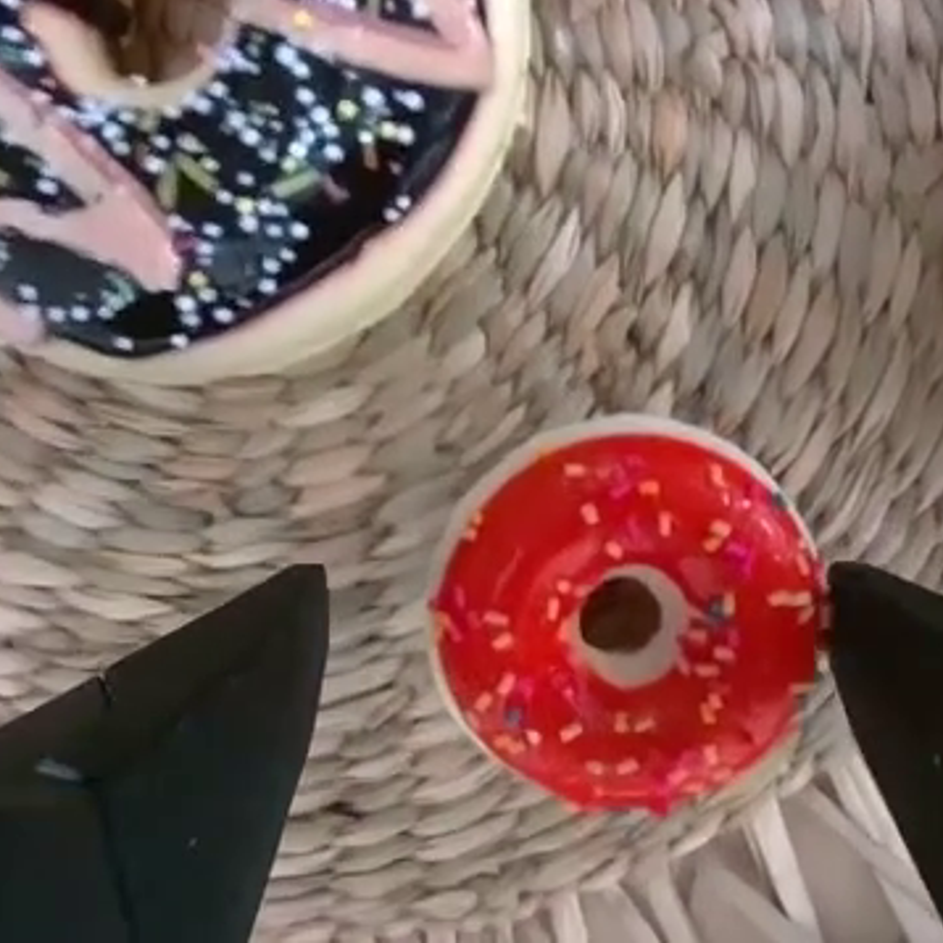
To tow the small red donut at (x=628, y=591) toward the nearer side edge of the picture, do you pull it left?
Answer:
No
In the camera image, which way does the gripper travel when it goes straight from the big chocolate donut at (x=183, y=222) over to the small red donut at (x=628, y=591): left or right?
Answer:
Right
